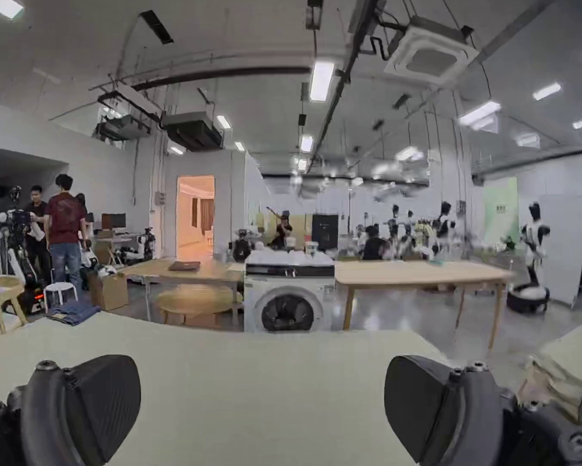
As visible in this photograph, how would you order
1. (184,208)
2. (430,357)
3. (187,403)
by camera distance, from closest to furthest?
(187,403), (430,357), (184,208)

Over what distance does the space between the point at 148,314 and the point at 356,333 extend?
5.599ft

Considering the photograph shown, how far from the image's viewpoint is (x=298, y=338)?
1087mm

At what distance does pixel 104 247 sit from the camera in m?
3.725

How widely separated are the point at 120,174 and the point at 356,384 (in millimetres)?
6735

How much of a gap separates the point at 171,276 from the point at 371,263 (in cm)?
174.3

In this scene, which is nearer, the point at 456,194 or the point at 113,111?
the point at 113,111

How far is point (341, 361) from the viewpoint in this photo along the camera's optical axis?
34.43 inches

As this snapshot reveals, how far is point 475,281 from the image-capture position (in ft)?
5.100

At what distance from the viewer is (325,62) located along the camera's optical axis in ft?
9.826

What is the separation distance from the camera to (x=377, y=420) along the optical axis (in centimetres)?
52.9

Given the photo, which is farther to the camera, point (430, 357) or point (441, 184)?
point (441, 184)

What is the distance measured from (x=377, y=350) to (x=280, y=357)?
429 mm

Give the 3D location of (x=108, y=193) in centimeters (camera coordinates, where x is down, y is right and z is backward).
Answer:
(-100.3, -436.5, -473.7)

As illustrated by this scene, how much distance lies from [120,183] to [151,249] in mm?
2928

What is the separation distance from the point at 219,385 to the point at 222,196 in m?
6.144

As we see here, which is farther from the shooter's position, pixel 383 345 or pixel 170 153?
pixel 170 153

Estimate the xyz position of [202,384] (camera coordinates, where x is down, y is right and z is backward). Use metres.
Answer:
(0.502, -0.281, -0.667)

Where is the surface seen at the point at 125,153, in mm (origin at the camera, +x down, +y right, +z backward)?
(-2201, -4377, -5335)

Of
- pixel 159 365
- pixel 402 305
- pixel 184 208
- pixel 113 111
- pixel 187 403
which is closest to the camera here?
pixel 187 403

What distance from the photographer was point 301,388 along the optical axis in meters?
0.698

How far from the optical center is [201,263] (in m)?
1.968

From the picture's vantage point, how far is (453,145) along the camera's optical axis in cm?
560.3
